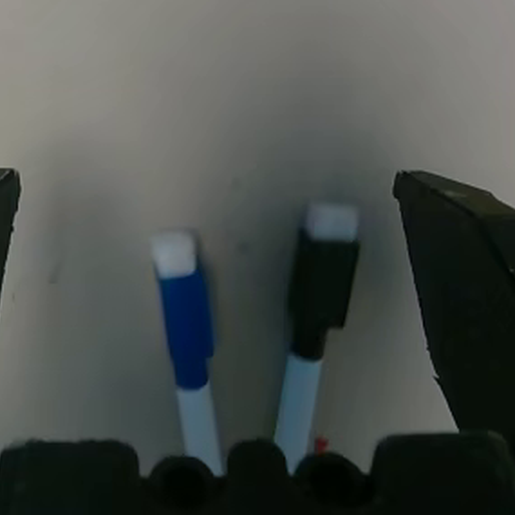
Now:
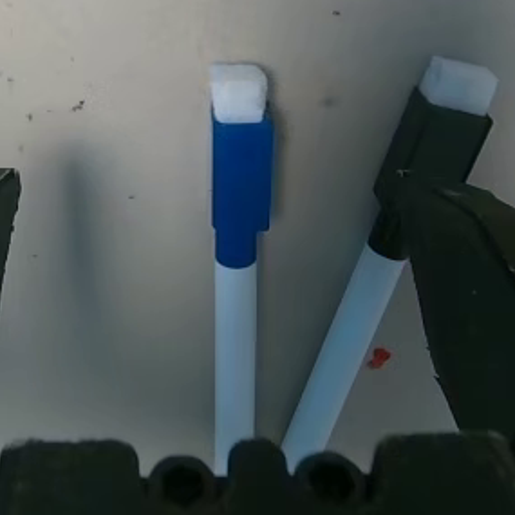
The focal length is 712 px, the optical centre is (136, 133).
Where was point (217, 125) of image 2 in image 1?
[162, 281]
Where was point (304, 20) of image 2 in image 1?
[212, 193]
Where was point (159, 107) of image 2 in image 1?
[114, 273]
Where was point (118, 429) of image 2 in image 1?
out of view
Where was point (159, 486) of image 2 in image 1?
on the gripper
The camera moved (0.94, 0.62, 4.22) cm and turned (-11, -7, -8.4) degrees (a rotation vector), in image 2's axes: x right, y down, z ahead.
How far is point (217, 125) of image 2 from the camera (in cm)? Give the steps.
Match in image 1: (162, 281)
Lens distortion: small
Corrected for the turn = (162, 281) rotated by (11, 7, 8.4) degrees = (237, 152)
Disparity in y = 152 − 125 = 27 px
Pixels from centre = 152 − 133 = 19 px
Depth = (focal length × move down − pixels from centre × move ahead) / disparity = (712 × 0.62 − 19 × 4.22) / 27 = (441.44 − 80.18) / 27 = 361.26 / 27 = 13.4 cm
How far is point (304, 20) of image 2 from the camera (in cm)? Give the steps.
Match in image 1: (212, 193)
Lens distortion: small
Corrected for the turn = (212, 193) rotated by (11, 7, 8.4) degrees = (302, 73)
Disparity in y = 73 − 20 = 53 px
Pixels from centre = 73 − 133 = -60 px
Depth = (focal length × move down − pixels from centre × move ahead) / disparity = (712 × 0.62 − (-60) × 4.22) / 53 = (441.44 − (-253.2)) / 53 = 694.64 / 53 = 13.1 cm
